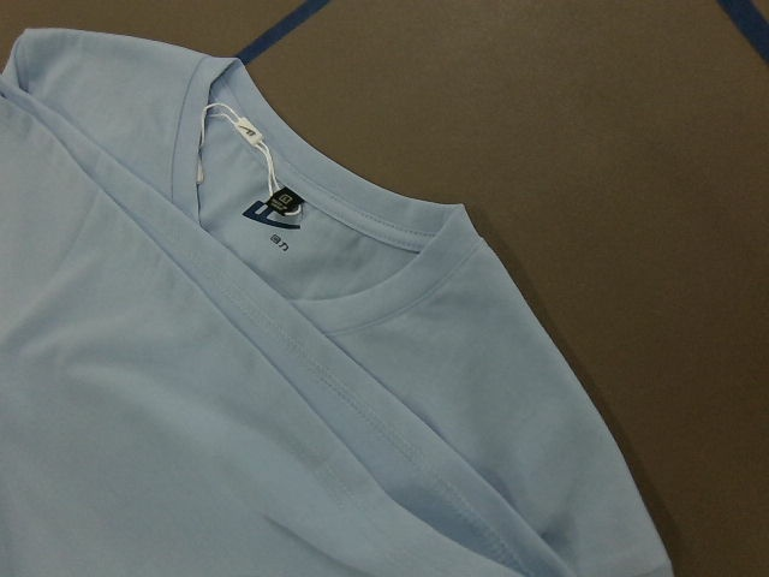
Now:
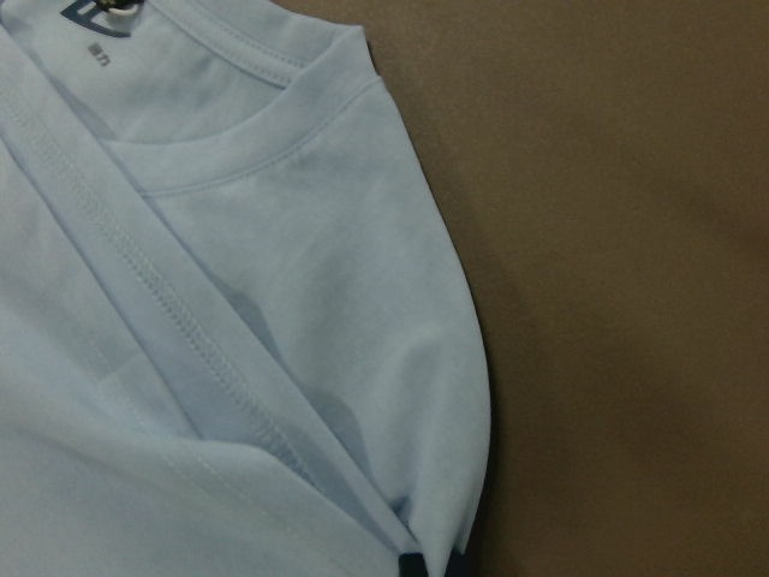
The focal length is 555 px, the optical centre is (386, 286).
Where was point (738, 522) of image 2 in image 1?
out of view
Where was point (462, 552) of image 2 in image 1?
out of view
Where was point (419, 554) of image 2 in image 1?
out of view
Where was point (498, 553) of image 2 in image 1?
out of view
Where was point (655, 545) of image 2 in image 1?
out of view
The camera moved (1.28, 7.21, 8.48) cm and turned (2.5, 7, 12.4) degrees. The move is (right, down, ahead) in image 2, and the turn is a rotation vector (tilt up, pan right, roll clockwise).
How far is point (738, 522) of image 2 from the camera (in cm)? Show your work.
Same point in image 1: out of view, so can't triangulate
Depth by eye ~ 14.2 cm
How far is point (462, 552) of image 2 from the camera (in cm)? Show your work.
Same point in image 1: out of view, so can't triangulate
Depth by eye ~ 15.3 cm
